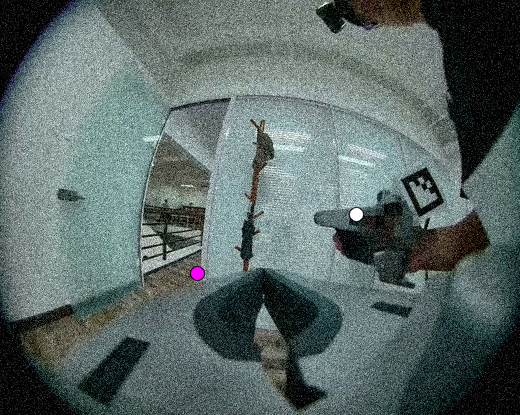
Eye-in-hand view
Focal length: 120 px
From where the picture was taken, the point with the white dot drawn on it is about 15.3 centimetres away.
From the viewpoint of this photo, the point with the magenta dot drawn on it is 168.5 centimetres away.
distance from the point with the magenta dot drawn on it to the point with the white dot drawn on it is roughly 217.0 centimetres
